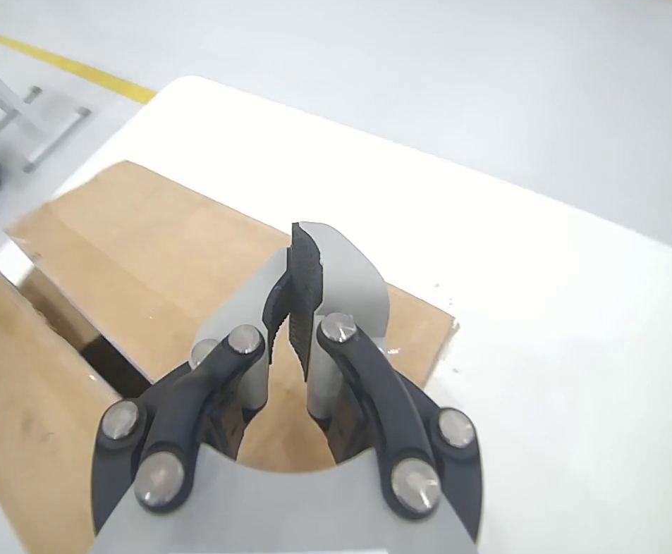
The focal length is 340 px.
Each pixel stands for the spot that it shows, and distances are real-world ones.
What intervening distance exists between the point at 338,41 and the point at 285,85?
34.2 cm

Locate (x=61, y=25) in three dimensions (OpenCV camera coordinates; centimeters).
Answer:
(-218.6, -201.3, 221.0)

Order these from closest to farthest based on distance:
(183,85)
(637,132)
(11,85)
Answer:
1. (183,85)
2. (637,132)
3. (11,85)

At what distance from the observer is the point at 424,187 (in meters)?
0.406

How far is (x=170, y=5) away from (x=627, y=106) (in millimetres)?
2561

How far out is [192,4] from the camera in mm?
1901

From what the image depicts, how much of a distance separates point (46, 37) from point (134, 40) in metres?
1.129

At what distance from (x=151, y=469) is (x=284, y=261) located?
0.241ft

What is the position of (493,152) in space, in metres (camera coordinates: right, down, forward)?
(0.513, -0.406, 1.135)

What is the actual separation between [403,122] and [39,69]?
2.615 metres

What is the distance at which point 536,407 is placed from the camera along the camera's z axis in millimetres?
307

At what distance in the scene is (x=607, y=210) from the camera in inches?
39.42

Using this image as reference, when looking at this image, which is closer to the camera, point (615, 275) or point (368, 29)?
point (615, 275)

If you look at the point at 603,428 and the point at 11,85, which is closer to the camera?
the point at 603,428

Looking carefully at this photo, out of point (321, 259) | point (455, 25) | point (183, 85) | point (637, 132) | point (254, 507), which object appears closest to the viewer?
point (254, 507)

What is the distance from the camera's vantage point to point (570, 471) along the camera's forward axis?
0.938ft

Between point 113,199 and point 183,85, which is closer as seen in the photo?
point 113,199

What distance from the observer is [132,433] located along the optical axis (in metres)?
0.067

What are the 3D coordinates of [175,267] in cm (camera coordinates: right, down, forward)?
(-11.3, -0.5, 22.4)

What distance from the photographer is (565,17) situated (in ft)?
4.324

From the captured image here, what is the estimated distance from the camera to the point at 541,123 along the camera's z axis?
1148 millimetres

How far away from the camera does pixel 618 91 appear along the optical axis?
1148mm

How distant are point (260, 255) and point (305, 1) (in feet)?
6.830
